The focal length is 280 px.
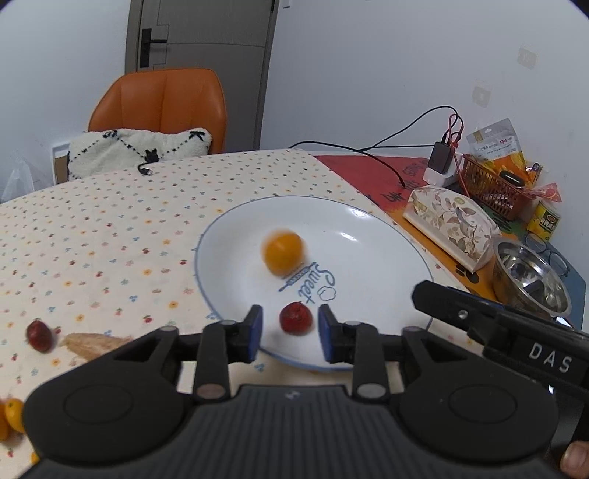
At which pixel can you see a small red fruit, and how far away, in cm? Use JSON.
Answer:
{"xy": [295, 318], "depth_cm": 19.3}

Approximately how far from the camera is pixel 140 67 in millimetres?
1105

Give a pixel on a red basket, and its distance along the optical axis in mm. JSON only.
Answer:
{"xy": [493, 188], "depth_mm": 508}

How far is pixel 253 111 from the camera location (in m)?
1.653

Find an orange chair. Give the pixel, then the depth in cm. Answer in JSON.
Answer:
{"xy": [161, 107], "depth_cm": 74.6}

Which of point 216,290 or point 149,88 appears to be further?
point 149,88

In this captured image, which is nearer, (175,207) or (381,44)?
(175,207)

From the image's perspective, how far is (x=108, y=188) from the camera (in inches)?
13.71

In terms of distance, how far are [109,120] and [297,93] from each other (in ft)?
3.250

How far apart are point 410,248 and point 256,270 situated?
0.155 metres

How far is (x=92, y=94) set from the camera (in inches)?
41.14

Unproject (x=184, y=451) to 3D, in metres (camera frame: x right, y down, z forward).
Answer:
(-0.020, 0.038, 0.037)

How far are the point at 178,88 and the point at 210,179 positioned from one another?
574 millimetres

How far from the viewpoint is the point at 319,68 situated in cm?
111.9

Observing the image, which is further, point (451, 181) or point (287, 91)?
point (287, 91)

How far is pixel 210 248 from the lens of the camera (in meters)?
0.225

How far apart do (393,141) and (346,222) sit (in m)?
0.764

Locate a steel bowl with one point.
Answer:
(530,282)

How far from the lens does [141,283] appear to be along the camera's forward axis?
8.79 inches

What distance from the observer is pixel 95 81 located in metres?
1.010

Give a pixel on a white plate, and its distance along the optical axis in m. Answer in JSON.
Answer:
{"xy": [375, 235], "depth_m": 0.285}

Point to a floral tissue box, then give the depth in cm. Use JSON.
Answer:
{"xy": [451, 224], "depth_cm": 32.1}

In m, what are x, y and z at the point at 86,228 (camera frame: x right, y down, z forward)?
(-0.252, -0.022, 0.267)
